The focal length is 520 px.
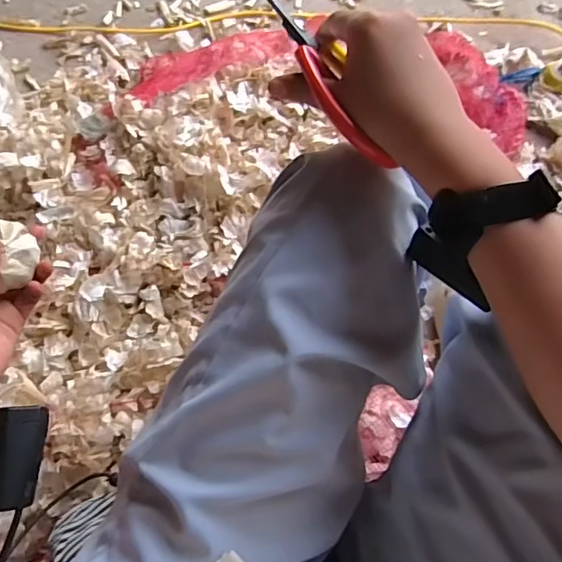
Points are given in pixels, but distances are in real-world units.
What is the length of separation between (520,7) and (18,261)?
107.9 centimetres

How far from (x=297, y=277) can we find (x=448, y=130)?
0.124 metres

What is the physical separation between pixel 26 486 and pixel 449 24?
1.046m

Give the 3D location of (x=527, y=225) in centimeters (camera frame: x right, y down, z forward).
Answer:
(13.1, -3.0, 28.3)

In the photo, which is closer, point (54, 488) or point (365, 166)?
point (365, 166)

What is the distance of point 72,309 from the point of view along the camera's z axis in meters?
0.712

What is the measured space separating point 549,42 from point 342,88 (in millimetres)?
920

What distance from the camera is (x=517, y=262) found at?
0.913ft

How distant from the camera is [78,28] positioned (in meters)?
1.002

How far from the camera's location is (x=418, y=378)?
0.394 m

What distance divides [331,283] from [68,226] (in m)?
0.563

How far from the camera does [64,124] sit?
2.792ft

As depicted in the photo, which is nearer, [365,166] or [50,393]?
[365,166]

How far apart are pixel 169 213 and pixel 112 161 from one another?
0.133 meters

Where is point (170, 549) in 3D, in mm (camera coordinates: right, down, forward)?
(-71, 170, 327)

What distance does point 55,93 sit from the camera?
94.4cm

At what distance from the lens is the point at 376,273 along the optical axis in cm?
35.1

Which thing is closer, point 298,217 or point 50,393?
point 298,217

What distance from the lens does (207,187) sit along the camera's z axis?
78.4 centimetres

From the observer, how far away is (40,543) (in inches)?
23.18

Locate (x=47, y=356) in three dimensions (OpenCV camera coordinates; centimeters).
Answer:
(-32.0, 10.2, 69.4)
